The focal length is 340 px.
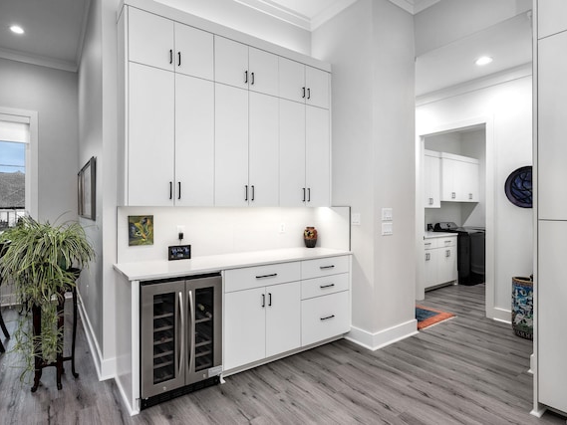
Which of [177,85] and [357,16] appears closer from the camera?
[177,85]

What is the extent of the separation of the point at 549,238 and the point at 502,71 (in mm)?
2831

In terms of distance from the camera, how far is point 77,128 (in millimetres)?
4741

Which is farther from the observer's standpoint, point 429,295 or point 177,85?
point 429,295

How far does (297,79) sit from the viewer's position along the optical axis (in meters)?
3.25

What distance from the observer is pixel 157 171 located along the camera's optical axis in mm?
2451

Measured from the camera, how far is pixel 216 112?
274 centimetres

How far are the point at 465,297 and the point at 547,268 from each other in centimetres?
322

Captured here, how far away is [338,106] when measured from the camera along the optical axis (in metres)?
3.46

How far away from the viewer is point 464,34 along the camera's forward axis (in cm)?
312

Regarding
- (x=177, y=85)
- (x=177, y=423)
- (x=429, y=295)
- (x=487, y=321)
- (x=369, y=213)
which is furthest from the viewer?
(x=429, y=295)

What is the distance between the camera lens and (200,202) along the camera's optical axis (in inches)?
105

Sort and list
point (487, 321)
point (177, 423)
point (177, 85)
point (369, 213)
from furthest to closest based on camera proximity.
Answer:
point (487, 321) → point (369, 213) → point (177, 85) → point (177, 423)

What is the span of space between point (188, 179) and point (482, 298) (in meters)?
4.57

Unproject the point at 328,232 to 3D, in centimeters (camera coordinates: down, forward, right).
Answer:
(21, 357, 47)

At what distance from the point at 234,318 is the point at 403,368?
1427 millimetres

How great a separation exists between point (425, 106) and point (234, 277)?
397cm

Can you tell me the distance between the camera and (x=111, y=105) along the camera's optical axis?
8.37 feet

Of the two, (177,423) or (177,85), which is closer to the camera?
(177,423)

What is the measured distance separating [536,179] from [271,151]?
1953 mm

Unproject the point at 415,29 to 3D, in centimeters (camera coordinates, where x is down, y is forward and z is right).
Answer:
(-188, 353, 135)

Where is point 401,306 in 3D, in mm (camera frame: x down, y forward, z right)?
(932, 3420, 1166)

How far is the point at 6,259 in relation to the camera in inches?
81.7
